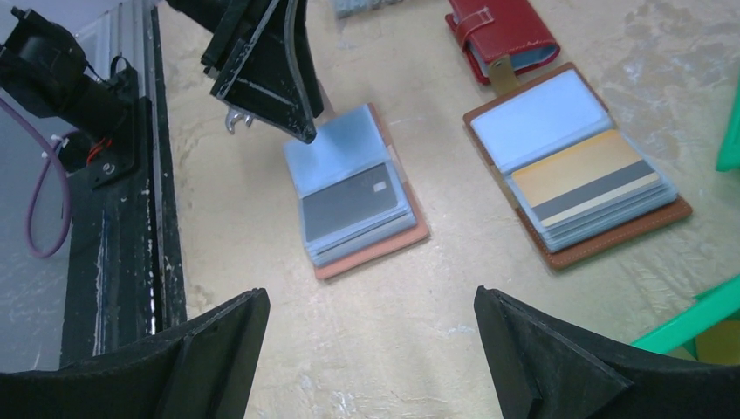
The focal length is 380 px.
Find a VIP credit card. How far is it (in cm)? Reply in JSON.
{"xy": [581, 178], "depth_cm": 28.0}
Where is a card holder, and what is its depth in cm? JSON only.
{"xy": [671, 213], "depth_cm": 26.2}
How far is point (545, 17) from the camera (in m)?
0.37
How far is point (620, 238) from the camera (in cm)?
26.5
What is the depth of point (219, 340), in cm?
10.1
